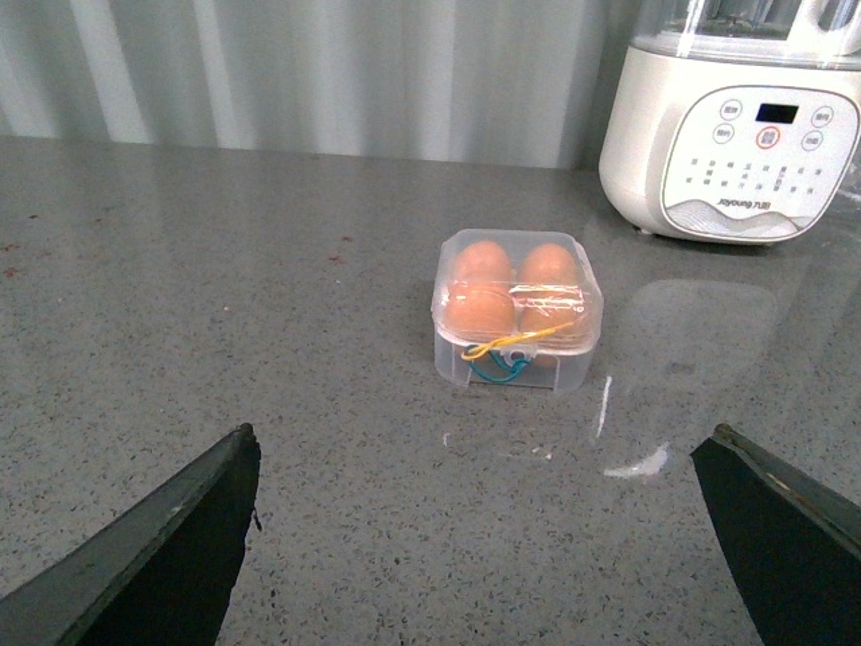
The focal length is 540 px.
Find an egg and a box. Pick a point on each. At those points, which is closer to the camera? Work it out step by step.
Egg: at (482, 259), depth ≈ 34.8 cm
Box: at (518, 302), depth ≈ 30.9 cm
Depths: 30.9 < 34.8
Closer: box
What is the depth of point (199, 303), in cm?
39.6
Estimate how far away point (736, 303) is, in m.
0.436
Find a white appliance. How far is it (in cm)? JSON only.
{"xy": [731, 141], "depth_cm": 45.1}
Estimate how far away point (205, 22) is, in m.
0.675
